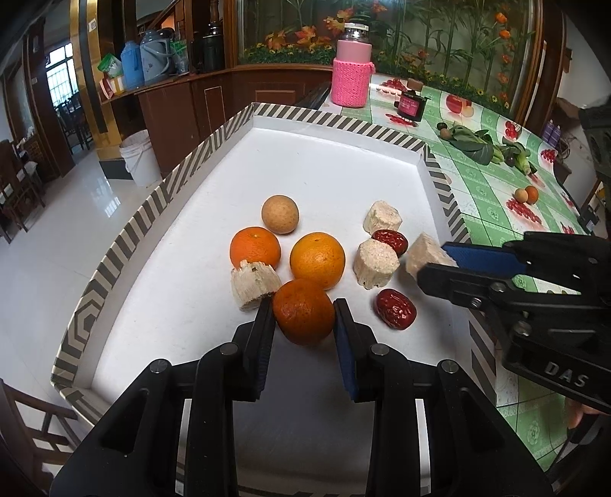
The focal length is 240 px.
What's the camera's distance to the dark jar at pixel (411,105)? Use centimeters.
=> 37.9 centimeters
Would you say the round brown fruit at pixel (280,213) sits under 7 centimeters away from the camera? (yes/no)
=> no
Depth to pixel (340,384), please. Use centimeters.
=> 10.9 centimeters
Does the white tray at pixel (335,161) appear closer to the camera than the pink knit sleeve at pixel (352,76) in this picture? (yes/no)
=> yes
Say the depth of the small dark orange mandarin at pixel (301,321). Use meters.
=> 0.098 meters
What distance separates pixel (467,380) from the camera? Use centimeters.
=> 5.5 centimeters
